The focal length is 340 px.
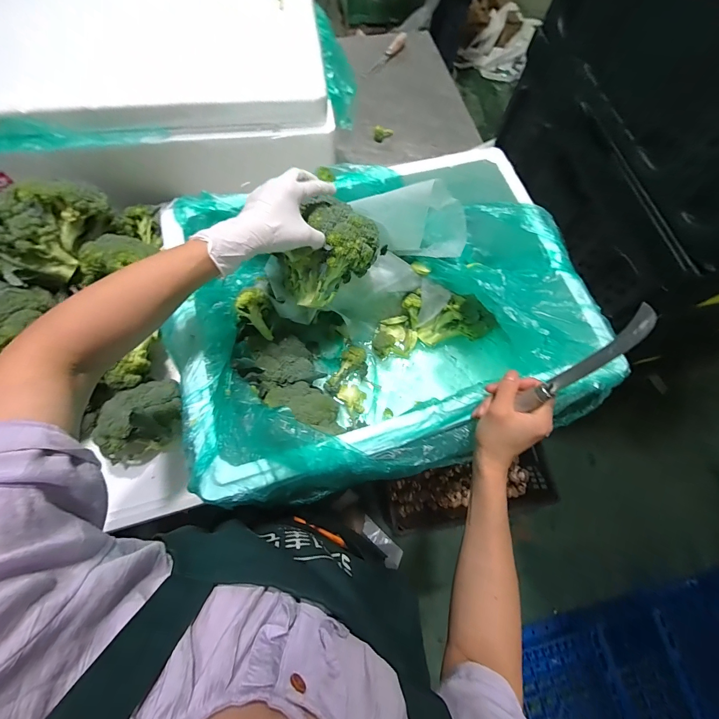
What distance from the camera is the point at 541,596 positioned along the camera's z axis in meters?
1.200

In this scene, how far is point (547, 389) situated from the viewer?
1.156ft

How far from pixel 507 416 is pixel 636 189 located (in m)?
0.466

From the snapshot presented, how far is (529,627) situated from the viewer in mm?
1174

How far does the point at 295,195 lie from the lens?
15.15 inches

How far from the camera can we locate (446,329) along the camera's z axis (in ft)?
2.037

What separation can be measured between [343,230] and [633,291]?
19.95 inches

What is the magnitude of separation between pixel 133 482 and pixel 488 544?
0.552 metres

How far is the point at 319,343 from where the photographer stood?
63.3 centimetres

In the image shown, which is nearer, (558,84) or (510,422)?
(510,422)

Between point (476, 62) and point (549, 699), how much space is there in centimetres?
313.3

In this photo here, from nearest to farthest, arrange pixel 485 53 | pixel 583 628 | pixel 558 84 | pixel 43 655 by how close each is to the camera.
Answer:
pixel 43 655
pixel 558 84
pixel 583 628
pixel 485 53

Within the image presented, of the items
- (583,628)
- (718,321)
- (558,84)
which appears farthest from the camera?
(583,628)

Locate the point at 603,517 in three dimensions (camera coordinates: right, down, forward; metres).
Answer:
(0.863, 0.559, 1.185)

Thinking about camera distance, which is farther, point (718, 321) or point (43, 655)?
point (718, 321)

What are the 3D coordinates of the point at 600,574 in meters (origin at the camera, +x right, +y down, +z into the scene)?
(0.812, 0.725, 1.129)

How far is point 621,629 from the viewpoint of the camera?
106.2 cm

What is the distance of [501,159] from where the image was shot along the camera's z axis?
54.6 cm

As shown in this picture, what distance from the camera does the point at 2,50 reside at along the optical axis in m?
0.556

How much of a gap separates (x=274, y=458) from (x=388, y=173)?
1.498ft

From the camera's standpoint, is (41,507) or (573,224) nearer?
(41,507)

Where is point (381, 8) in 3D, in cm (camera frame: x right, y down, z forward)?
(13.2, -206.5, 197.3)

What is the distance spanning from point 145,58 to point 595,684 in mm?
2032
